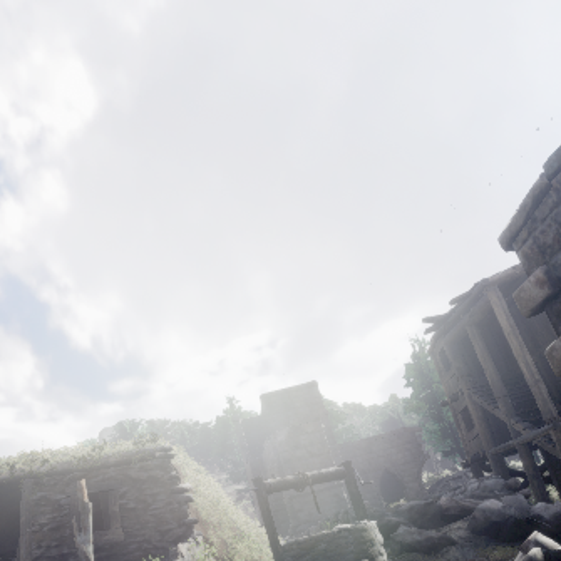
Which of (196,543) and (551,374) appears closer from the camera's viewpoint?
(196,543)

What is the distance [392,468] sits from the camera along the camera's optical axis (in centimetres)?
3569

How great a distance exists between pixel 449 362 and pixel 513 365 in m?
2.50

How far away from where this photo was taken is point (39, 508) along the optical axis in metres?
11.1

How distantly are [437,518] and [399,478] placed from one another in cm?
2441

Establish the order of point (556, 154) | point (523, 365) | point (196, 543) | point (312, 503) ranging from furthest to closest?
point (312, 503)
point (523, 365)
point (196, 543)
point (556, 154)

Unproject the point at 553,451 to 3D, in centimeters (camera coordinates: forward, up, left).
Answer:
(1809, -578, -885)

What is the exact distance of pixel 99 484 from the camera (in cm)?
1128

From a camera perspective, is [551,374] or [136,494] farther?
[551,374]

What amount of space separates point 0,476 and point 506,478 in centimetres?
1873

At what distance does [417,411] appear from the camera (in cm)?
4212

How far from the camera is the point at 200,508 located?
38.0 feet

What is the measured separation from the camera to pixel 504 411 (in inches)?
808

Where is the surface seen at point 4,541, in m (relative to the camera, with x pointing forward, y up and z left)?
(17.35, -9.59, 10.11)

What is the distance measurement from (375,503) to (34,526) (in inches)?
1098

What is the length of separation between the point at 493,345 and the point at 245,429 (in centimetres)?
2196

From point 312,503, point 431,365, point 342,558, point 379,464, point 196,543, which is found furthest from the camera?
point 431,365

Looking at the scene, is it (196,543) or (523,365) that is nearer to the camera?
(196,543)

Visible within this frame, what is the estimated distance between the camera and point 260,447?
34504mm

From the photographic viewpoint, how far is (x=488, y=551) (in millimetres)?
9894

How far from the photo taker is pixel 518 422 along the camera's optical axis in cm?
1990

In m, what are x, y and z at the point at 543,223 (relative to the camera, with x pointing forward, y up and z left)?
(6.99, 0.58, -3.07)

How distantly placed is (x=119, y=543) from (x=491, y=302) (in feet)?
50.5
